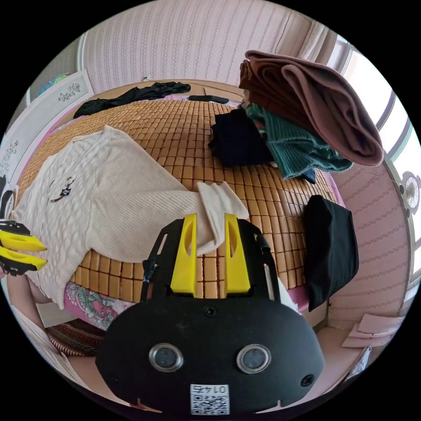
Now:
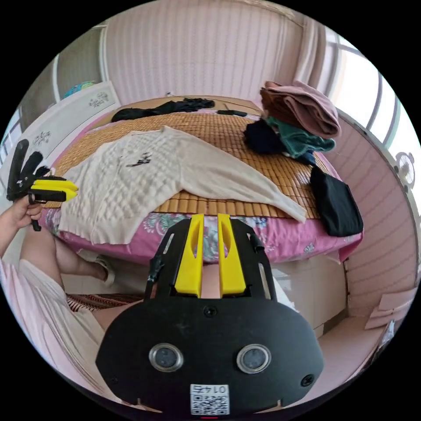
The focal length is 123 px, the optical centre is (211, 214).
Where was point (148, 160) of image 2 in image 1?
[69, 190]
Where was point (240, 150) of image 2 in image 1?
[197, 161]
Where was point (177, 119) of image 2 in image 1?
[132, 111]
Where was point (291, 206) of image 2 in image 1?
hidden
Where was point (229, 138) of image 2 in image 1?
[187, 138]
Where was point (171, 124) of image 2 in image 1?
[119, 120]
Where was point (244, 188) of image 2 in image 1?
hidden
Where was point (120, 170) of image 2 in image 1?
[46, 208]
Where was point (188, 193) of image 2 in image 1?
[98, 255]
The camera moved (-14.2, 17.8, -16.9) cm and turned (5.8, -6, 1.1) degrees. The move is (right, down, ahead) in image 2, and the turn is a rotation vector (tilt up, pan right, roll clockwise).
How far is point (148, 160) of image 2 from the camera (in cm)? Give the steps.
Match in image 1: (69, 190)
Lens distortion: too large to triangulate
Depth ≈ 42.1 cm
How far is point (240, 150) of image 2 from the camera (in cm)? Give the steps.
Match in image 1: (197, 161)
Lens distortion: too large to triangulate
Depth ≈ 51.3 cm
